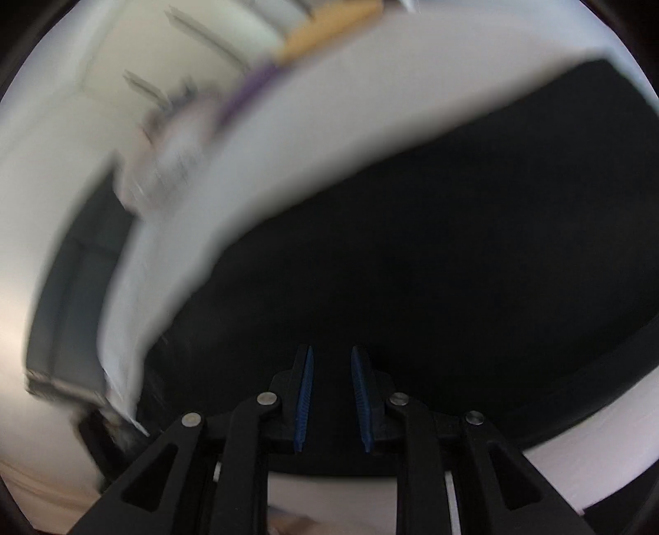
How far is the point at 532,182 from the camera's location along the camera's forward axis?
0.123m

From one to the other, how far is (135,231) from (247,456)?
6.765ft

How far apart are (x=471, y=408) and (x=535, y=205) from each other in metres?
0.131

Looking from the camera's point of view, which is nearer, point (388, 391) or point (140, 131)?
point (388, 391)

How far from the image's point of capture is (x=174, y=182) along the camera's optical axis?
97.0 cm

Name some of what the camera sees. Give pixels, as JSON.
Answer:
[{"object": "black fabric", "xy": [412, 268]}]

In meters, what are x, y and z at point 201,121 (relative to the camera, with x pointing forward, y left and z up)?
(0.907, 0.607, 0.755)

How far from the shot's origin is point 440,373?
124 mm

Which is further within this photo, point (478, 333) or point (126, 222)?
point (126, 222)

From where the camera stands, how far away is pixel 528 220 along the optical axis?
0.399 feet

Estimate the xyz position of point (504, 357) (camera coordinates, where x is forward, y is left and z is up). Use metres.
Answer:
(0.107, -0.093, -0.041)

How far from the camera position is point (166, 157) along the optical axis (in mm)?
845

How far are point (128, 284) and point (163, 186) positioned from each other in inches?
23.17

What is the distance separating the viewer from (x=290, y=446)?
0.064 metres

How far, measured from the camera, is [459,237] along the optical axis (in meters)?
0.143

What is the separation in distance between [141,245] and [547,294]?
5.937 feet

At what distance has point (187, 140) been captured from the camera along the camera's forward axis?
837 mm

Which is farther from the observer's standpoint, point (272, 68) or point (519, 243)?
point (272, 68)
